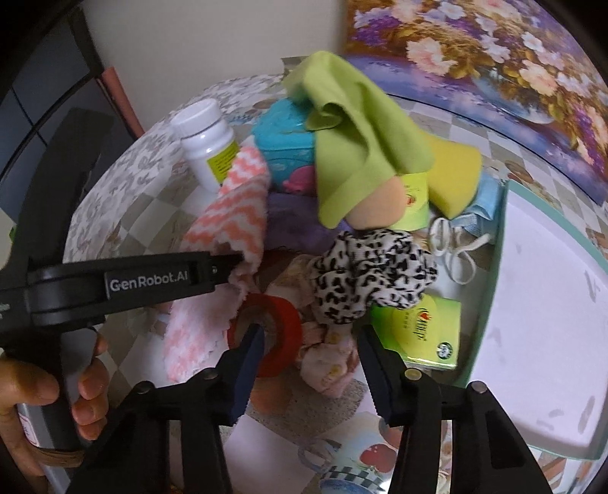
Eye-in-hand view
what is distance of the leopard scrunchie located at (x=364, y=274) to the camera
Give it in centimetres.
It's roughly 11.7 centimetres from the lens.

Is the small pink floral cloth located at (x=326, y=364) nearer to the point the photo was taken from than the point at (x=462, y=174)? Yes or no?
yes

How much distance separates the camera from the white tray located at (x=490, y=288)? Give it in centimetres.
Estimated at 13.4 centimetres.

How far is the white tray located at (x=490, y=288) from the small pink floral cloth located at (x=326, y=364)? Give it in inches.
That's roughly 5.2 inches.

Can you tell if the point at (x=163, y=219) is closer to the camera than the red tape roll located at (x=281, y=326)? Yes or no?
no

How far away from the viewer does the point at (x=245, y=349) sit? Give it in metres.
Its depth is about 0.092 metres.

